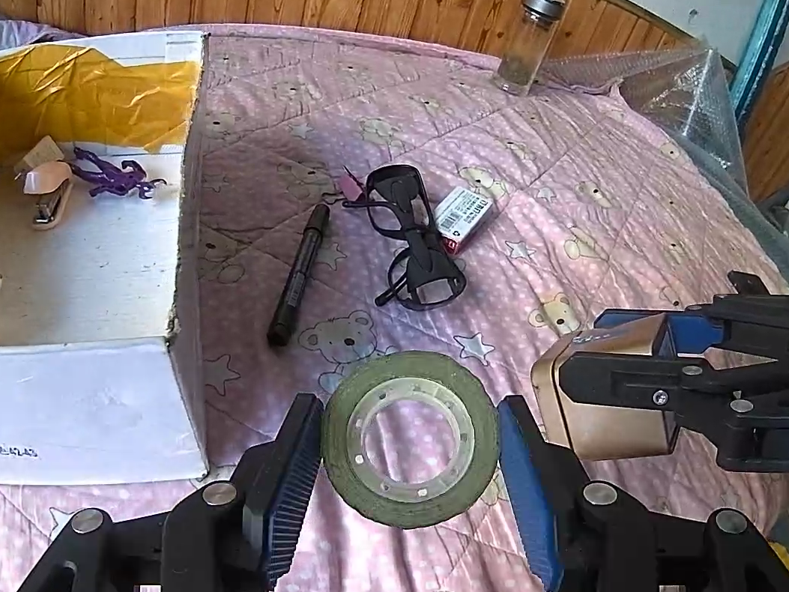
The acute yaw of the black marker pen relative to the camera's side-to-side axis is 84 deg.
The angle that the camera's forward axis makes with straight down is 43 deg.
